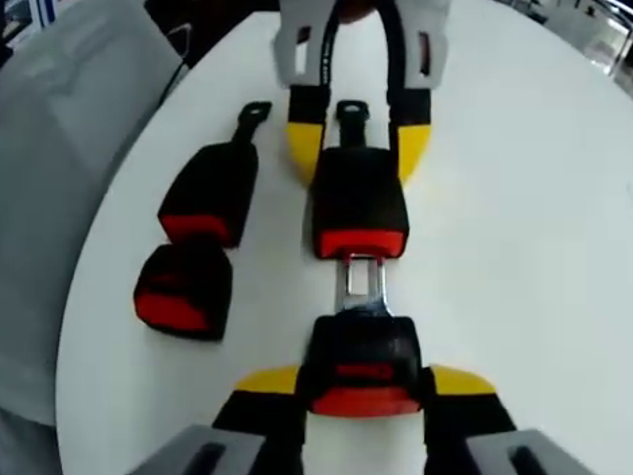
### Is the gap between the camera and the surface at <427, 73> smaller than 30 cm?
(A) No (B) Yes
B

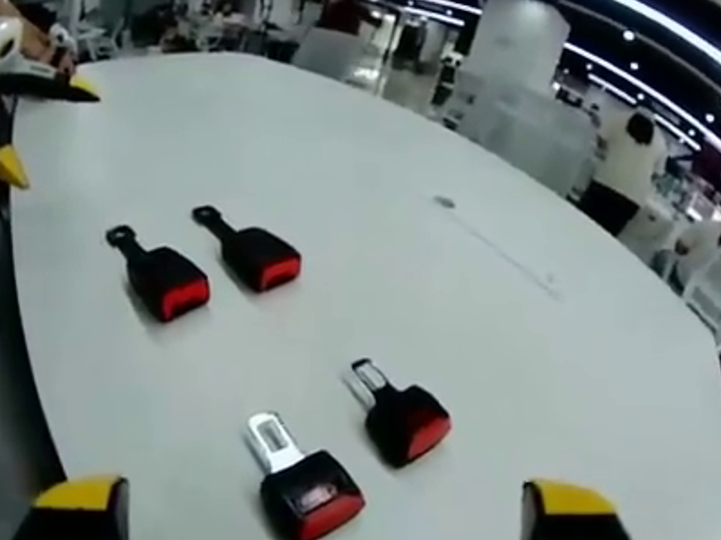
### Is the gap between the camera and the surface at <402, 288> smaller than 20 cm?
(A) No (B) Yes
A

